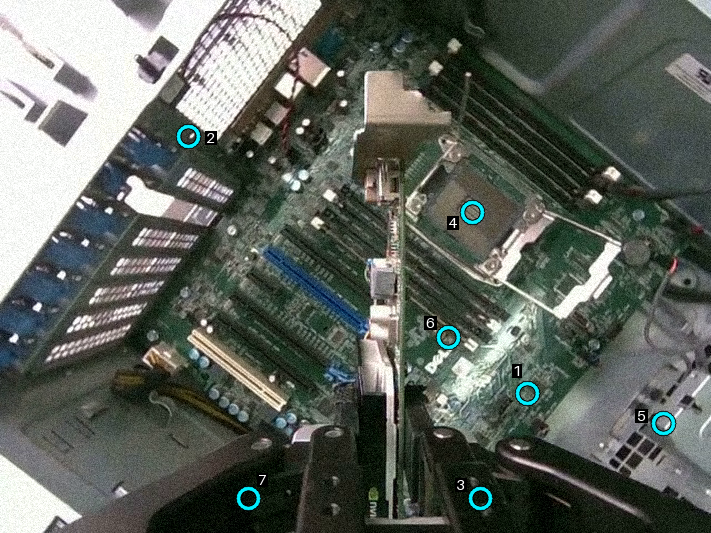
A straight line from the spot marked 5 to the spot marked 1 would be 3.6 in long.
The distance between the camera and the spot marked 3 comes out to 3.1 in.
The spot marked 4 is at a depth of 12.6 in.
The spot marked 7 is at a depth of 3.7 in.
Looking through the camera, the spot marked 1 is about 12.8 in away.
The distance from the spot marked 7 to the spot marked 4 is 10.6 in.
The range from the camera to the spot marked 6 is 12.8 in.
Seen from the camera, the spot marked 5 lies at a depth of 9.8 in.
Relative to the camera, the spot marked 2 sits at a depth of 9.5 in.
